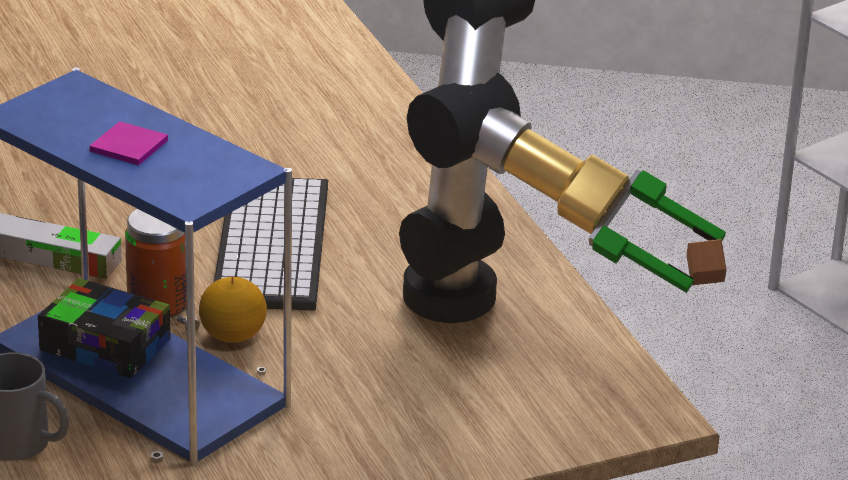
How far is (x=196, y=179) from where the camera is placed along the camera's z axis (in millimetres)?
2837

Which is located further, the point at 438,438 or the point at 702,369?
the point at 702,369

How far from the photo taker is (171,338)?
311.4cm

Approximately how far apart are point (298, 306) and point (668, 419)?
19.29 inches

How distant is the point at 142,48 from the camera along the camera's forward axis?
12.397 feet

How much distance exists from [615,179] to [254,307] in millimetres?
493

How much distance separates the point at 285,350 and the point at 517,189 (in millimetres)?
2018

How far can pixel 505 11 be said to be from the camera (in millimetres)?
2964

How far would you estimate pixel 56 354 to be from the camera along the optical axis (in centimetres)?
307.4

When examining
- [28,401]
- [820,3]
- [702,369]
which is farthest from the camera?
[820,3]

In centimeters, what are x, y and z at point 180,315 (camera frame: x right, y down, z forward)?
(-30.0, 9.3, 318.4)

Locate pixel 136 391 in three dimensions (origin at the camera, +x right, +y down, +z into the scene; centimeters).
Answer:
(-33.6, 17.7, 301.9)

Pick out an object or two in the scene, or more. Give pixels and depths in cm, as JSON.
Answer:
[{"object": "mug", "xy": [26, 408], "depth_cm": 289.2}, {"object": "block", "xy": [706, 262], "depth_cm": 285.0}]

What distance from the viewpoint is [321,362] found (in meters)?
3.107

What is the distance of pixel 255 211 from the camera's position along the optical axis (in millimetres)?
3366

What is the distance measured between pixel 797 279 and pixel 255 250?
167.5 cm

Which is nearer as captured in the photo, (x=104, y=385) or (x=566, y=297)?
(x=104, y=385)

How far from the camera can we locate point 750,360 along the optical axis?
449.0 cm
